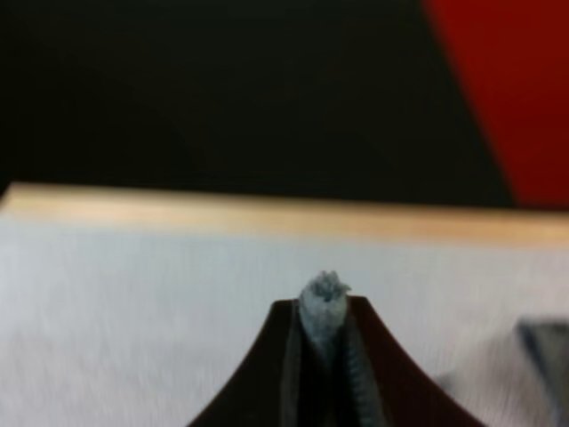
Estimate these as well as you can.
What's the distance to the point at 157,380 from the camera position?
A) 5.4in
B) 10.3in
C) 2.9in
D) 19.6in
D
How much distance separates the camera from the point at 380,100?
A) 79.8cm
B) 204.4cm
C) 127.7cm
A
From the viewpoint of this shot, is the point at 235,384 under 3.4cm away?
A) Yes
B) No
B
